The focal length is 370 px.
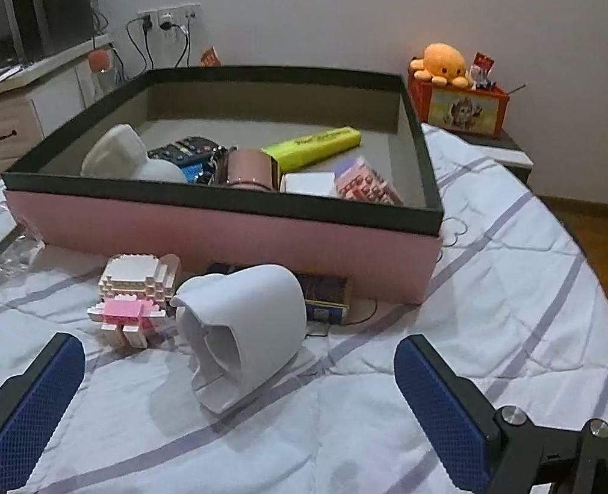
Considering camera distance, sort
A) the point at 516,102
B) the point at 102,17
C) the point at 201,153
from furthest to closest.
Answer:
1. the point at 516,102
2. the point at 102,17
3. the point at 201,153

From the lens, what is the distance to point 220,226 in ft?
0.59

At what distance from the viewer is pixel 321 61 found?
3.880 ft

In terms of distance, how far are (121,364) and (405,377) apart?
12.8 cm

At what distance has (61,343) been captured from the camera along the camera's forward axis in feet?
0.28

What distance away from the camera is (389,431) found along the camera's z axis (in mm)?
137

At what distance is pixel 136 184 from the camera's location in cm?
17.4

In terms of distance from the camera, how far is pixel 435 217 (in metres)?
0.16

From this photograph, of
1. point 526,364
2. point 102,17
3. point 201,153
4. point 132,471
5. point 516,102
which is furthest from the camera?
point 516,102

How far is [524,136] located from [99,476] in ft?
5.45

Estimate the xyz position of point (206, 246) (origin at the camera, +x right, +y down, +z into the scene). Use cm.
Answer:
(-5.1, 0.0, 19.0)

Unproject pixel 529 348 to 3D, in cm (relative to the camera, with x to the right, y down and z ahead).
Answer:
(12.1, 5.3, 16.5)

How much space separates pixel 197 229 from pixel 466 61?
133.9cm

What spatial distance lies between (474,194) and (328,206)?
16.4 cm

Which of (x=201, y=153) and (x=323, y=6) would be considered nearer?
(x=201, y=153)

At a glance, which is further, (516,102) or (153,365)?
(516,102)

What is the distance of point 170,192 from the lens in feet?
0.57

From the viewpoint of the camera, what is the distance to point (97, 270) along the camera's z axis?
0.659ft

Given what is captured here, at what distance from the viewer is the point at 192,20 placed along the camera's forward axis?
107.8 cm

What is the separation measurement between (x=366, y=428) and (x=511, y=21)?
145.7cm

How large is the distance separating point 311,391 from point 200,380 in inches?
1.91

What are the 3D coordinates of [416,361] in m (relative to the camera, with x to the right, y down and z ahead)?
(0.033, 0.032, 0.099)

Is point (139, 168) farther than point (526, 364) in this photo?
Yes
